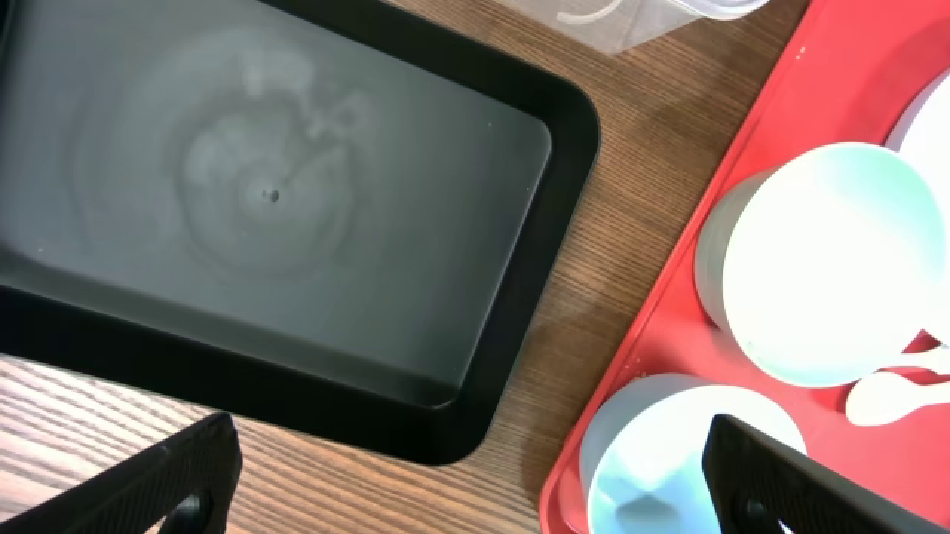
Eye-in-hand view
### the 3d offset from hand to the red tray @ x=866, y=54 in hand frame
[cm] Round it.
right: 22, up: 6, forward: 22

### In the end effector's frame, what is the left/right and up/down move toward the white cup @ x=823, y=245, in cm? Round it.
right: 20, down: 4

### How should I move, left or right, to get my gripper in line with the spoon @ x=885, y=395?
right

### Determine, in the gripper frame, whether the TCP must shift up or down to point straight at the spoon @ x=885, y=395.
down

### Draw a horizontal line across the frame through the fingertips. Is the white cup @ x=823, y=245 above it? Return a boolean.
true

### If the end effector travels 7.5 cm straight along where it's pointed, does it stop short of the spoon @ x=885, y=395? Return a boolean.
true

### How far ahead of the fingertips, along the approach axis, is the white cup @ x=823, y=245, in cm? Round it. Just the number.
18

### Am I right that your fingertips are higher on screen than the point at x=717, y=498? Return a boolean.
true

